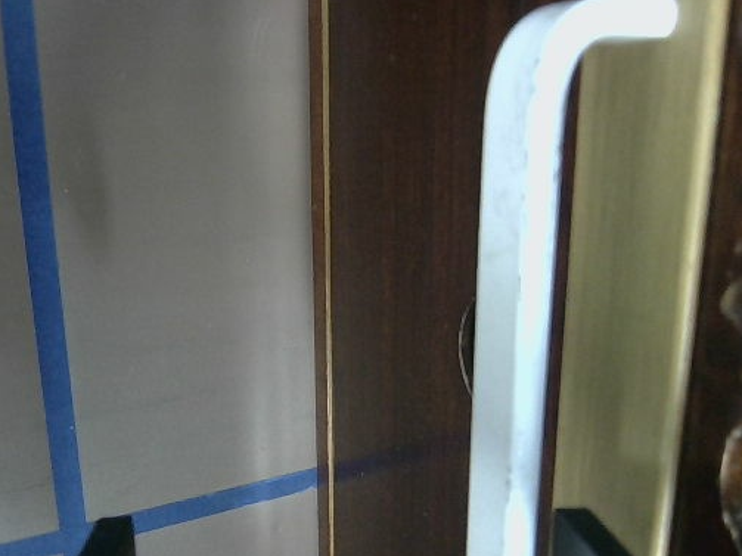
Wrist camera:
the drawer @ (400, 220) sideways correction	24 millimetres to the right.
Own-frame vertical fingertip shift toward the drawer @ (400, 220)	Up.
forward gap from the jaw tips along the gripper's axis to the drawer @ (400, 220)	72 millimetres.
